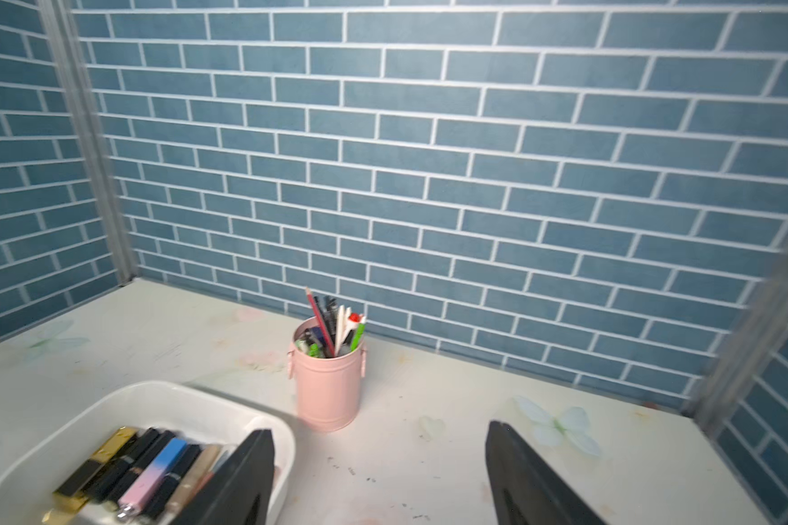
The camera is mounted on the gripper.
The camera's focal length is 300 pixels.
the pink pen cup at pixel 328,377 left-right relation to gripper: left
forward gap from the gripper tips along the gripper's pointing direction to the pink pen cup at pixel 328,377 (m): 0.226
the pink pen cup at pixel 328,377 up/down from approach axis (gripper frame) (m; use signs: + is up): -0.208
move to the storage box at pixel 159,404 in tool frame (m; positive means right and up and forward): -0.285, -0.246, 0.218
